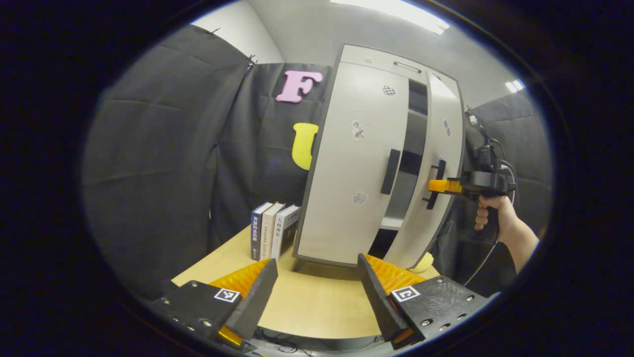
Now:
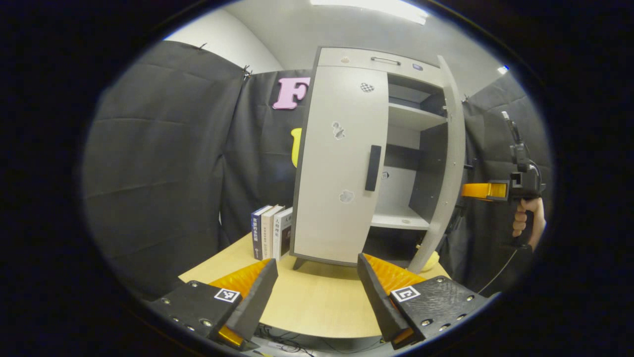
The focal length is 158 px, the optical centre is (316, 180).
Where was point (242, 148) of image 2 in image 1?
[239, 139]
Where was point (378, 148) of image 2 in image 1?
[397, 152]
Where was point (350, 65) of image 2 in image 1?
[374, 66]
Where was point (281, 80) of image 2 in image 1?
[287, 72]
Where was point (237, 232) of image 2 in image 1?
[228, 229]
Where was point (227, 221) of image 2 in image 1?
[217, 216]
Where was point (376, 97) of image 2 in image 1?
[397, 101]
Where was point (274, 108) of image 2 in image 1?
[277, 100]
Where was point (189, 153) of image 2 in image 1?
[184, 141]
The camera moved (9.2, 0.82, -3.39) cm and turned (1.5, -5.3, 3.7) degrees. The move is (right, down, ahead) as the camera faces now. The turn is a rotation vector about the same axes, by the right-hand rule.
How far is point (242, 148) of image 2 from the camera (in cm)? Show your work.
Match in image 1: (239, 139)
Lens distortion: too large to triangulate
Depth ≈ 107.0 cm
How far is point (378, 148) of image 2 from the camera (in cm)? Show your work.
Match in image 1: (397, 152)
Lens distortion: too large to triangulate
Depth ≈ 45.2 cm
